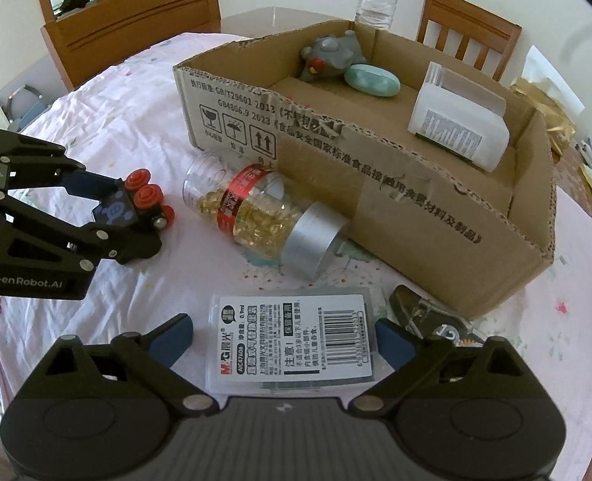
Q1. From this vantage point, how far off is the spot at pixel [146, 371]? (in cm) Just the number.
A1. 6.2

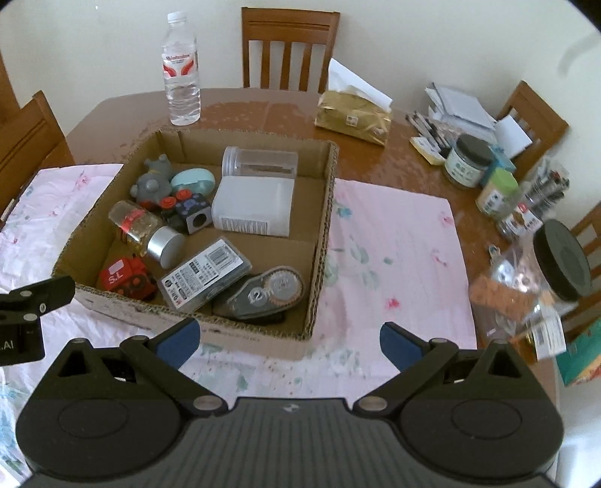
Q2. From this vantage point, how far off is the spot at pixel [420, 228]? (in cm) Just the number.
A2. 34.9

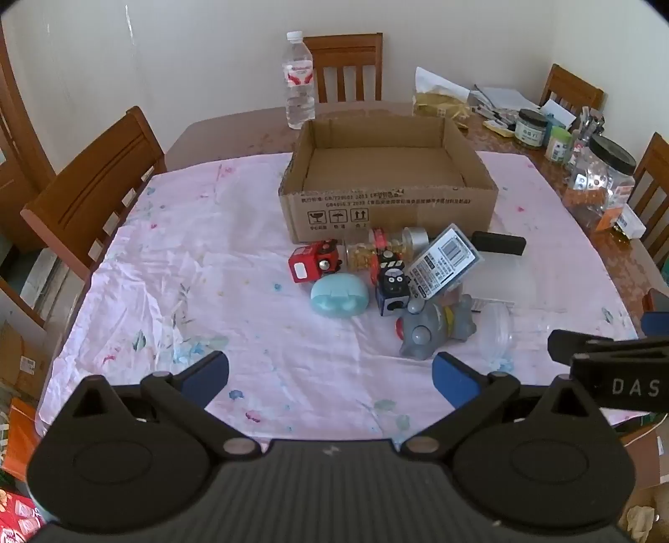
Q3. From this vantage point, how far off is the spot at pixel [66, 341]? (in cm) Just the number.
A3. 29.9

